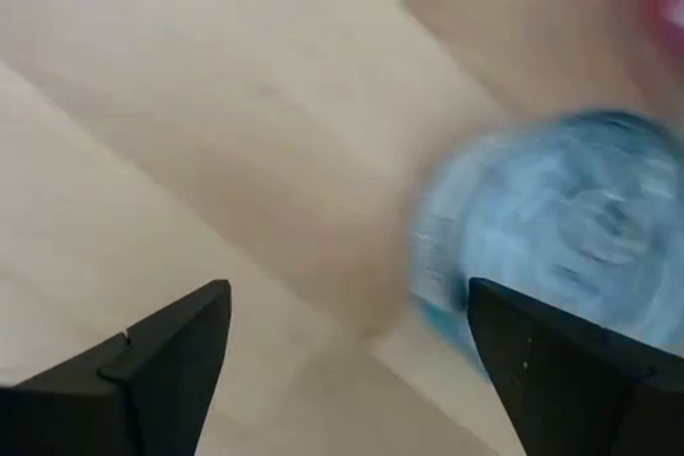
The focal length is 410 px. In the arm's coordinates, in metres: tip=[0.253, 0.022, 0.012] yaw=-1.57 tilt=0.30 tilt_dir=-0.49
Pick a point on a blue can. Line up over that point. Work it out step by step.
Blue can: pixel (570, 247)
Where the gripper would land: (335, 276)
Error right in the picture ≈ 0.077 m
Error up in the picture ≈ 0.009 m
Picture right, in the arm's axes = (cos(yaw), sin(yaw)) = (cos(-1.57), sin(-1.57)) = (0.001, -1.000)
Picture up, in the arm's axes = (-sin(yaw), cos(yaw)) = (1.000, 0.001)
Move = error right * picture right + error up * picture up = 0.077 * (0.001, -1.000) + 0.009 * (1.000, 0.001) = (0.009, -0.077) m
New position = tip + move = (0.253, 0.022) + (0.009, -0.077) = (0.262, -0.055) m
Length of the move = sqrt(0.009^2 + (-0.077)^2) = 0.078 m
Lined up before the move (within 0.02 m)? 0.078 >= 0.02, so no
